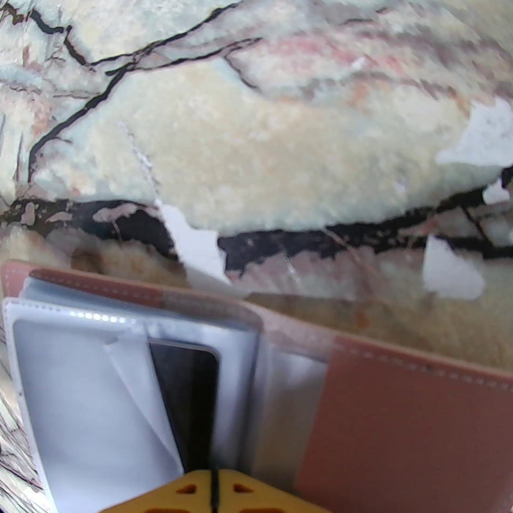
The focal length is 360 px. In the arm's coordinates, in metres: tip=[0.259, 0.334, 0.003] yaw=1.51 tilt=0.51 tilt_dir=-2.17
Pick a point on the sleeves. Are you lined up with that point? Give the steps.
Sleeves: pixel (236, 400)
Where the gripper would land: (232, 450)
Error right in the picture ≈ 0.005 m
Error up in the picture ≈ 0.023 m
Picture right, in the arm's axes = (cos(yaw), sin(yaw)) = (cos(1.51), sin(1.51)) = (0.061, 0.998)
Picture up, in the arm's axes = (-sin(yaw), cos(yaw)) = (-0.998, 0.061)
Move = error right × picture right + error up × picture up = 0.005 × (0.061, 0.998) + 0.023 × (-0.998, 0.061) = (-0.023, 0.006) m
Goal = tip + move = (0.259, 0.334) + (-0.023, 0.006) = (0.236, 0.340) m
Distance to move = √((-0.023)² + 0.006²) = 0.024 m
Lined up (within 0.02 m)? 0.024 ≥ 0.02, so no
